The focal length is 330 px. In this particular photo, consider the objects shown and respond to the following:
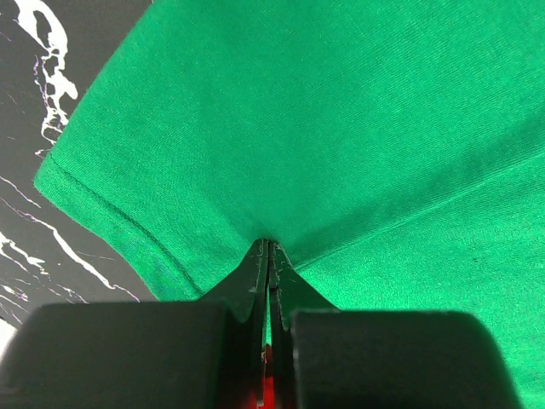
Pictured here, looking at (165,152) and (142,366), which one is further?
(165,152)

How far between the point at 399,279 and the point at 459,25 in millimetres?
99

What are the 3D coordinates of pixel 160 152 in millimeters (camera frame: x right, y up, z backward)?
(-44, 21, -130)

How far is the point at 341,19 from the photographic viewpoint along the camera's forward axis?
0.091 metres

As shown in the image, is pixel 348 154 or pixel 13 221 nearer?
pixel 348 154

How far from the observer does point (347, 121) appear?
4.26 inches

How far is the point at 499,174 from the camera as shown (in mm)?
107

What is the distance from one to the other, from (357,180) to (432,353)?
94 mm

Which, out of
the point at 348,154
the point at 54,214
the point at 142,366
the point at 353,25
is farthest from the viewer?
the point at 54,214

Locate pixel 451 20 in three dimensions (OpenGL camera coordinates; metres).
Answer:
(0.047, 0.049, -0.086)

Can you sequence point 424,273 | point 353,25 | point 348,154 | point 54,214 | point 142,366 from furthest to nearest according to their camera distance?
point 54,214
point 424,273
point 348,154
point 353,25
point 142,366

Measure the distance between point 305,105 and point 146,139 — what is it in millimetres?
63

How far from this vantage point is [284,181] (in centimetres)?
12.7

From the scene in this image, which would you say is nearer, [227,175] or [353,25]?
[353,25]

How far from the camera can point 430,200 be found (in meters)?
0.119

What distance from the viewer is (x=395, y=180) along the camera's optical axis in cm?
11.8

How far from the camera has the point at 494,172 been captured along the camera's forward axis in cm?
10.7

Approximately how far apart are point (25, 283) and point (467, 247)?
268mm

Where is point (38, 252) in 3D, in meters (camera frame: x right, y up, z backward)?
(-0.144, -0.028, -0.201)

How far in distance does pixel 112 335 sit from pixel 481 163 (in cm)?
11.5

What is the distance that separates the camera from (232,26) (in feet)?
0.319

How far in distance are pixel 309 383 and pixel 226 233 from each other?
12.1 cm

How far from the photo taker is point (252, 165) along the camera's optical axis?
12.5cm
